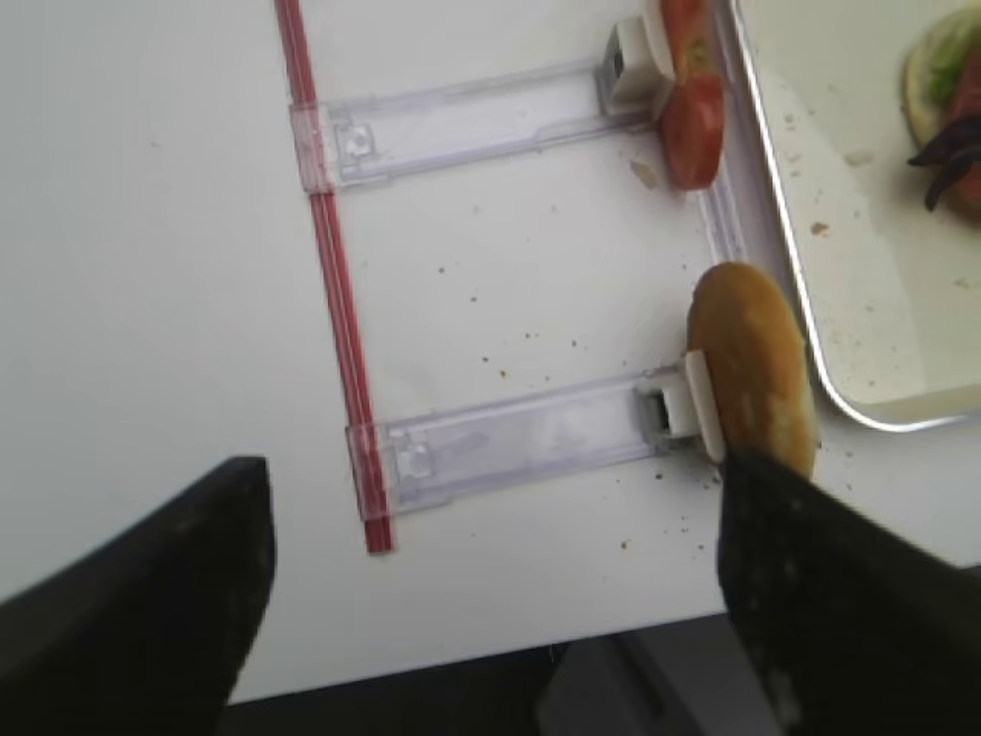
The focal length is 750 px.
sideways and vertical correction to aim the gripper at the tomato slice seen at 693,123? Round it. Right: 7 centimetres, up: 4 centimetres
How far ahead, along the approach direction, is the tomato slice seen at 693,123 from the gripper fingers? Round it. ~18 centimetres
